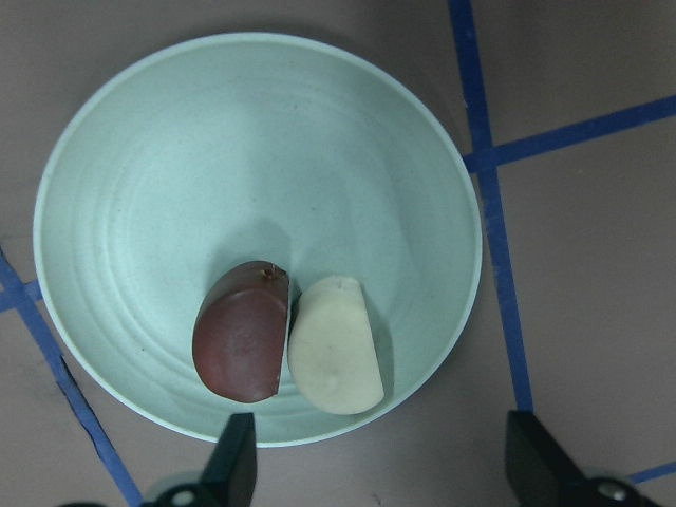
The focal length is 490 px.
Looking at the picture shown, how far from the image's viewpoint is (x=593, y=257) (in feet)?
0.858

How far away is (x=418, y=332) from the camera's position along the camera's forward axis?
25.4 centimetres

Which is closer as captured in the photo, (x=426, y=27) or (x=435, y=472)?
(x=426, y=27)

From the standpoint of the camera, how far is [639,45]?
0.225 metres

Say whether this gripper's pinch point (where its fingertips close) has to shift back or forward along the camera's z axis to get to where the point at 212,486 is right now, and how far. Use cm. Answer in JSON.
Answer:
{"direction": "back", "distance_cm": 4.9}

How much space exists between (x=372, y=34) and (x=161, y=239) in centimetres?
13.6

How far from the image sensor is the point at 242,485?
0.426 ft

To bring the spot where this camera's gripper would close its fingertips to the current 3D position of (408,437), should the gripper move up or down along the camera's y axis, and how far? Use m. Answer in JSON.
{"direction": "down", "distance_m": 0.053}

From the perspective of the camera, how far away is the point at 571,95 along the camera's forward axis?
0.231 metres

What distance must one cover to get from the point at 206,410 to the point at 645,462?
0.282 m

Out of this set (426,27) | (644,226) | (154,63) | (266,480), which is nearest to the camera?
(154,63)

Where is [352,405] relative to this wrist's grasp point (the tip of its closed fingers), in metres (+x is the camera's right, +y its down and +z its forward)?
(-0.007, 0.014, 0.072)

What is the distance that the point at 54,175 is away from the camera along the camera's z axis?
20.2 centimetres

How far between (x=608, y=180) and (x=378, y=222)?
0.391 ft

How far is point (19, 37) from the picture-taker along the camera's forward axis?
204 millimetres

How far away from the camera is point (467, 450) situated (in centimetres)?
30.2

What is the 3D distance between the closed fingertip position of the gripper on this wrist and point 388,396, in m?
0.098

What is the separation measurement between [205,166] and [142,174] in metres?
0.029

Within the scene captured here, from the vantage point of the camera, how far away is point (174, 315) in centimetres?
24.9

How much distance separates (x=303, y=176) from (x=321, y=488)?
0.196m

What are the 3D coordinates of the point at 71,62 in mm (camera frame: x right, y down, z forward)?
(-117, -82, 209)

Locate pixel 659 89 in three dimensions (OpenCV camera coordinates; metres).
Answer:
(0.152, -0.078, 0.233)

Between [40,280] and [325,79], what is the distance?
0.501 feet

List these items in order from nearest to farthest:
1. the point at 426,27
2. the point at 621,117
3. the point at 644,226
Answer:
1. the point at 426,27
2. the point at 621,117
3. the point at 644,226

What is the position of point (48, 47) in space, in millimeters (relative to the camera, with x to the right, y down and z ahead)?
(-125, -87, 206)

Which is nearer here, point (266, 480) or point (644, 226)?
point (644, 226)
